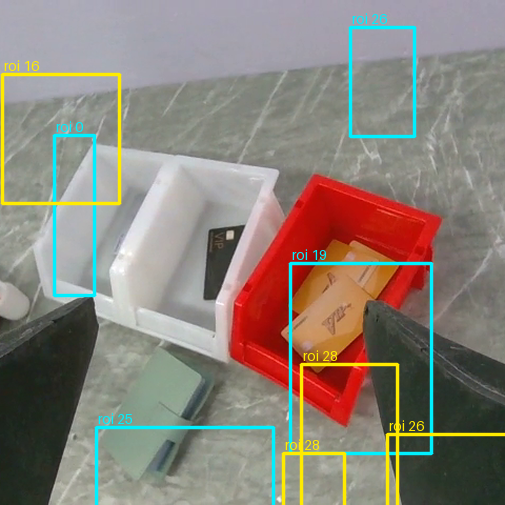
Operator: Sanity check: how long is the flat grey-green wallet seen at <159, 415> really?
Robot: approximately 11.0 centimeters
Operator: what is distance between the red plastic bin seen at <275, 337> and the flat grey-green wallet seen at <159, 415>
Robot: approximately 13.0 centimeters
